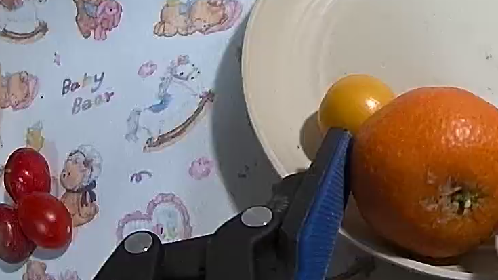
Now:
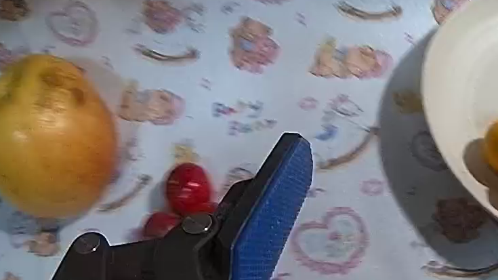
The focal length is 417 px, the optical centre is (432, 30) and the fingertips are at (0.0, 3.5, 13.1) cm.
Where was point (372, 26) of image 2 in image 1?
out of view
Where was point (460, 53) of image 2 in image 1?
out of view
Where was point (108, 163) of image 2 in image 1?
out of view
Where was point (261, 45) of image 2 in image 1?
[104, 8]
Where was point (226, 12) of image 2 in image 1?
out of view
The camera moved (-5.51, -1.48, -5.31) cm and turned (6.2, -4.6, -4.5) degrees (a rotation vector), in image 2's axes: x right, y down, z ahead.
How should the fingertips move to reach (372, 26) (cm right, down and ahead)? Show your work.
Match in image 1: out of view, so can't triangulate
Depth ≈ 26.1 cm
Right of the camera = (x - centre x) * depth / focal length = (372 - 432) * 26.1 / 417 = -3.8 cm
Down from the camera = (y - centre y) * depth / focal length = (26 - 30) * 26.1 / 417 = -0.3 cm
Offset = (right, down, depth) - fingertips = (-3.8, -0.3, 26.1) - (0.0, 3.5, 13.1) = (-3.8, -3.8, 13.0) cm
Is that point where the fingertips would close? no
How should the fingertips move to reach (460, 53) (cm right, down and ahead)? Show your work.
Match in image 1: out of view, so can't triangulate
Depth ≈ 24.2 cm
Right of the camera = (x - centre x) * depth / focal length = (460 - 432) * 24.2 / 417 = 1.6 cm
Down from the camera = (y - centre y) * depth / focal length = (53 - 30) * 24.2 / 417 = 1.3 cm
Offset = (right, down, depth) - fingertips = (1.6, 1.3, 24.2) - (0.0, 3.5, 13.1) = (1.6, -2.2, 11.1) cm
Is that point where the fingertips would close? no
